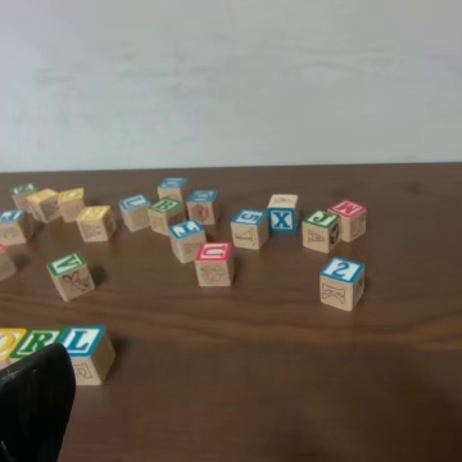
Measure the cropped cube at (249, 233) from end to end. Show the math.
Actual size ≈ 4.0 cm
Edges: (249, 209), (249, 248)
Size in pixels = 248 − 209 = 39 px
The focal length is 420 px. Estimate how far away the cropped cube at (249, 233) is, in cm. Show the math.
Distance = focal length × actual size ÷ size in pixels = 420 × 4.0 ÷ 39 = 43.1 cm
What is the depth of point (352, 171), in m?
0.59
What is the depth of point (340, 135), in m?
0.60
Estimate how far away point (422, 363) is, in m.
0.30
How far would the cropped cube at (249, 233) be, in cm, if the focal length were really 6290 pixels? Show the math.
Distance = focal length × actual size ÷ size in pixels = 6290 × 4.0 ÷ 39 = 645.1 cm
